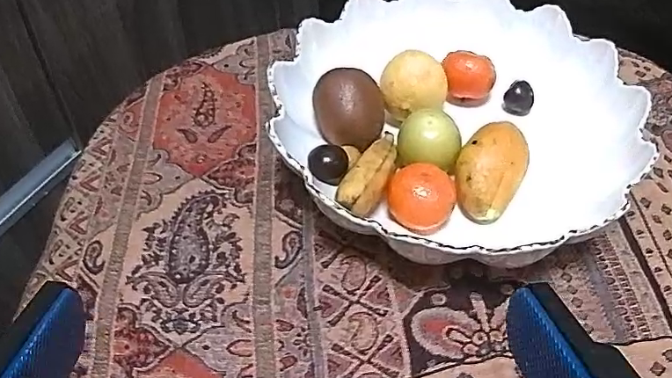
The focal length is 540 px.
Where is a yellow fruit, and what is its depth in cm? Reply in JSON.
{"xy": [412, 83], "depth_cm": 39.8}
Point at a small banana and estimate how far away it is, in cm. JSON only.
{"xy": [362, 187], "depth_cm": 33.5}
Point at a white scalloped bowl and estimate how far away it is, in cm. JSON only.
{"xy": [592, 151], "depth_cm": 37.0}
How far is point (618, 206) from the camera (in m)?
0.282
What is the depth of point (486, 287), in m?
0.327
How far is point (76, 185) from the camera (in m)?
0.424
